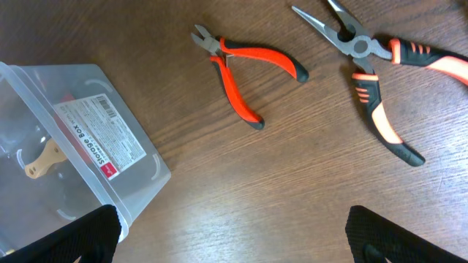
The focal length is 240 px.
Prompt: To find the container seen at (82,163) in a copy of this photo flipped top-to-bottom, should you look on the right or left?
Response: left

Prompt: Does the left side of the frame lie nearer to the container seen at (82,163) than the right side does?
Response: yes

